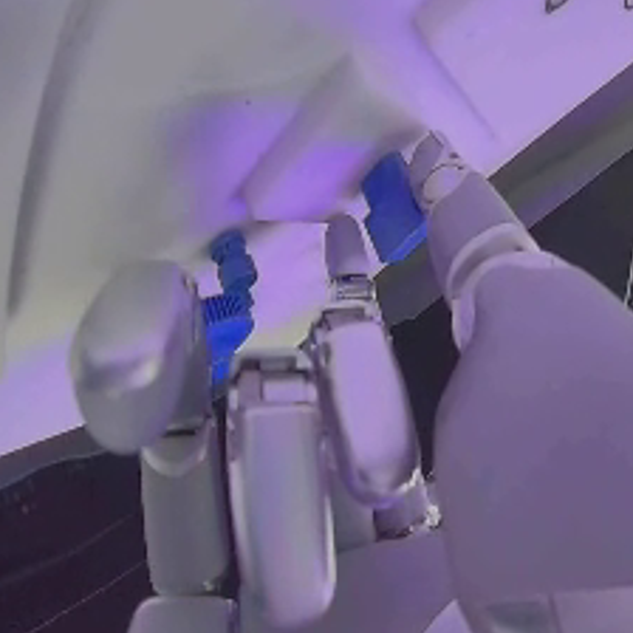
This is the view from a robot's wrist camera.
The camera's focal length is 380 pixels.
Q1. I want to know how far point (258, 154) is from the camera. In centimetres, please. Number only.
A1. 10.7

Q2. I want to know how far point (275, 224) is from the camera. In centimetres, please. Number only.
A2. 14.8

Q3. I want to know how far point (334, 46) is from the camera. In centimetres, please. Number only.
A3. 8.5

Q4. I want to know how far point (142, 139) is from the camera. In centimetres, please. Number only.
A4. 8.1

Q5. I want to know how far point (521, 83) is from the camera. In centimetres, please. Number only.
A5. 12.3

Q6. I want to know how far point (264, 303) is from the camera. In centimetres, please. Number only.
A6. 21.5

